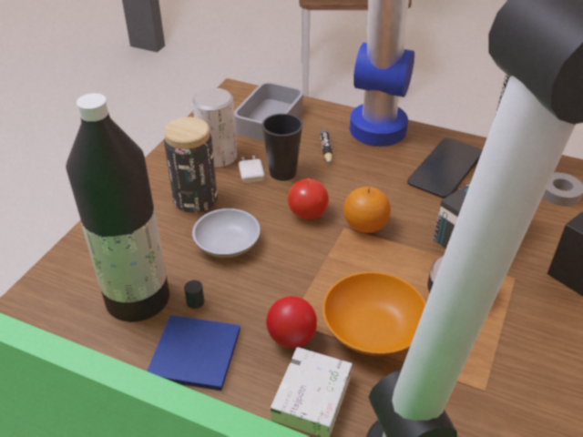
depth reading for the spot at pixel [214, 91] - 106.7 cm
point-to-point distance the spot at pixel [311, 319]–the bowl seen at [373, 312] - 11.0 cm
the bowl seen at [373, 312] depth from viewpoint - 86.5 cm
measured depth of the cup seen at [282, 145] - 102.8 cm
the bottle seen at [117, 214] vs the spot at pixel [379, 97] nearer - the bottle seen at [117, 214]
